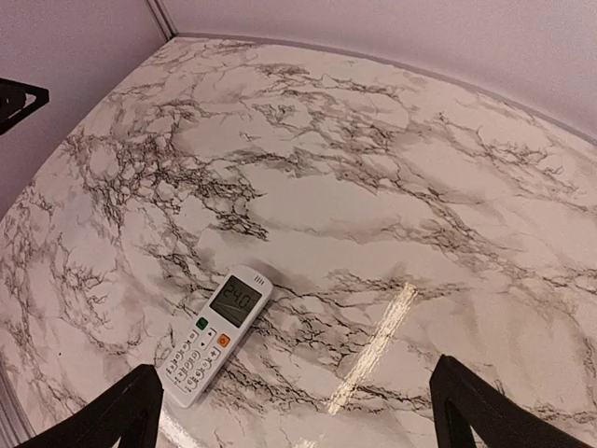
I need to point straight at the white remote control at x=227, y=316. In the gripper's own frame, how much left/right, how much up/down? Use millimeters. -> 58 millimeters left, 106 millimeters down
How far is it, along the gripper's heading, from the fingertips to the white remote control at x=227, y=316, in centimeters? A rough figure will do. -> 14 centimeters
